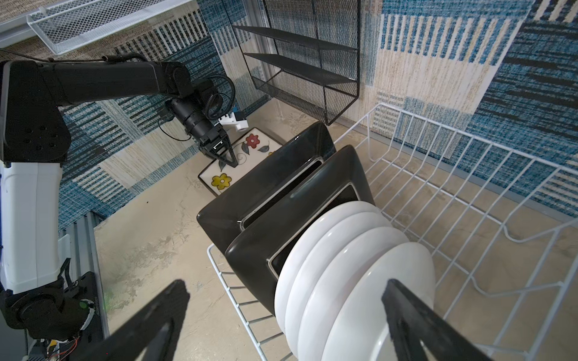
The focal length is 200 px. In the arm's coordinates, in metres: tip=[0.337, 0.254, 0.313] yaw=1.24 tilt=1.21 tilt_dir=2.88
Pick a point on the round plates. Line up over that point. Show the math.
Round plates: at (344, 265)
Where the gripper would land: (312, 335)
Offset right in the picture: about 0.039 m
Offset up in the picture: about 0.049 m
Picture right, in the arm's axes = (cos(yaw), sin(yaw)) = (cos(1.24), sin(1.24)) = (0.325, 0.946)
Picture up, in the arm's axes = (-sin(yaw), cos(yaw)) = (-0.946, 0.325)
Move = offset right * picture right + offset up * picture up = 0.039 * (0.325, 0.946) + 0.049 * (-0.946, 0.325) = (-0.034, 0.053) m
New position = tip + move = (0.337, 0.254) + (-0.034, 0.053) = (0.303, 0.307) m
Length of the move = sqrt((-0.034)^2 + 0.053^2) = 0.063 m
Lined up before moving (within 0.02 m)? 0.063 >= 0.02, so no
